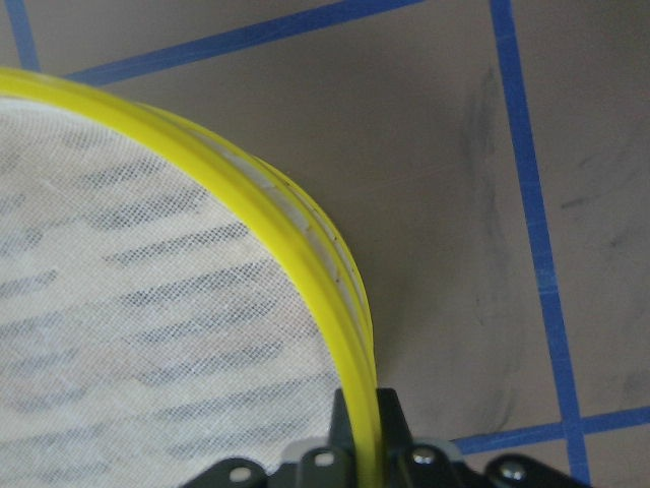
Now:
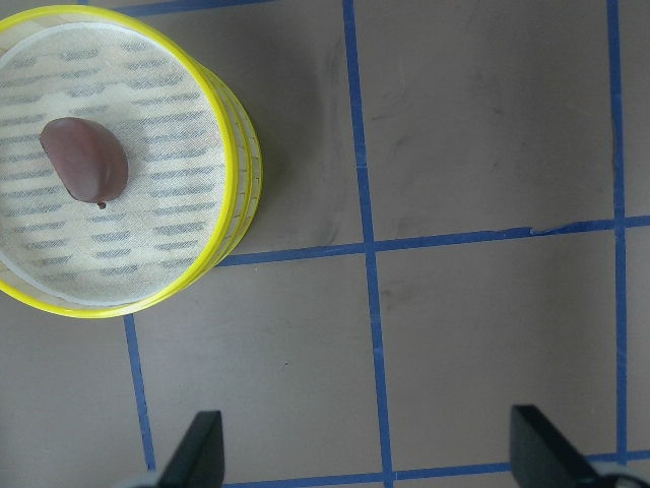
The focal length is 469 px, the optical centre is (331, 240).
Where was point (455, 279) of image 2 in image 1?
out of view
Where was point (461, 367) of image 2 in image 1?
out of view
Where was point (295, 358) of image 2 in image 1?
out of view
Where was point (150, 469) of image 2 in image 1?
out of view
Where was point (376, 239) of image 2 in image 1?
[584, 414]
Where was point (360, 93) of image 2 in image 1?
[535, 162]
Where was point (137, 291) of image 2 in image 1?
out of view
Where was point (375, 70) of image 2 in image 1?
[561, 118]
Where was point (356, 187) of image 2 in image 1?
[542, 328]
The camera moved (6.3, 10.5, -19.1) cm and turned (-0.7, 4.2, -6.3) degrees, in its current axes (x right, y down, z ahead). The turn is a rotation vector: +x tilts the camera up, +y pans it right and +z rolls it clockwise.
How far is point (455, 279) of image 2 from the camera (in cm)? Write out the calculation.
Match in image 1: out of view, so can't triangulate
Estimated depth ≈ 45.5 cm
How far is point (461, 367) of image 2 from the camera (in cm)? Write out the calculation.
Match in image 1: out of view, so can't triangulate
Estimated depth ≈ 46.7 cm
